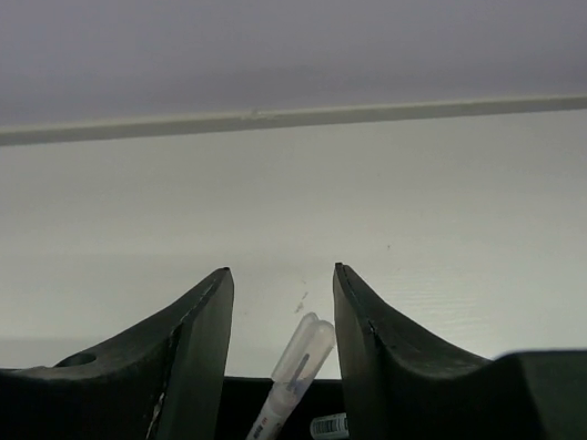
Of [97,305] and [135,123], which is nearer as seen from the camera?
[97,305]

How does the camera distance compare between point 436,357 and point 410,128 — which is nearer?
point 436,357

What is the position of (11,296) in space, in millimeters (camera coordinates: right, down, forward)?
(-209, 57, 324)

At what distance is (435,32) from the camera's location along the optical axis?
405 millimetres

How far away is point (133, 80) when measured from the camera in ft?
1.394

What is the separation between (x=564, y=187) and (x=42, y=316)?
424 mm

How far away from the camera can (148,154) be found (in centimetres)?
42.1

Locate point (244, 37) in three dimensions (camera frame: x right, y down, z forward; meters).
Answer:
(-0.044, -0.166, 0.398)

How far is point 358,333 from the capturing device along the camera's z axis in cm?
8.9

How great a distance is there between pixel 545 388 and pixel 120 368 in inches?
2.36

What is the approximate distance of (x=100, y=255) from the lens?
0.345 m

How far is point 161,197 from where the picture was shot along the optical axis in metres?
0.382

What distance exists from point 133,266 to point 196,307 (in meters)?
0.252

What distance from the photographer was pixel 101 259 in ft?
1.122

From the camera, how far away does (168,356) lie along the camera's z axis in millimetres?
78

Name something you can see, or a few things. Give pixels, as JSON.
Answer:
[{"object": "clear pen", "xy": [301, 362]}]

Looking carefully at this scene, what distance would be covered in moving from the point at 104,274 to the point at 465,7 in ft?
1.247
